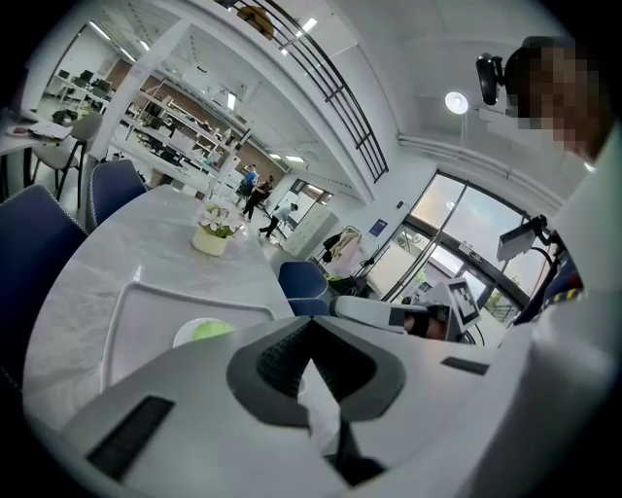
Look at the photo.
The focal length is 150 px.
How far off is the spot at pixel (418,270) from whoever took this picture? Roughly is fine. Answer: 8 ft.
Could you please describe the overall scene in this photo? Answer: This is a wide-angle view of a bright, open indoor workspace with a pale tabletop, blue chairs and a potted plant in the foreground. Desks, shelves and a few people are visible further back, below a railed upper level. On the right there are large glass doors or windows, and a person whose face is blurred out is close to the camera.
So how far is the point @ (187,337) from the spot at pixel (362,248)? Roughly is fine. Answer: 11 ft.
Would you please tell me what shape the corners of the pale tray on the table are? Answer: The tray's corners are rounded.
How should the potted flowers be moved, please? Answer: Gently, holding the pot and keeping it upright.
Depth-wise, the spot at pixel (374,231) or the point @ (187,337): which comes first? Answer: The point @ (187,337).
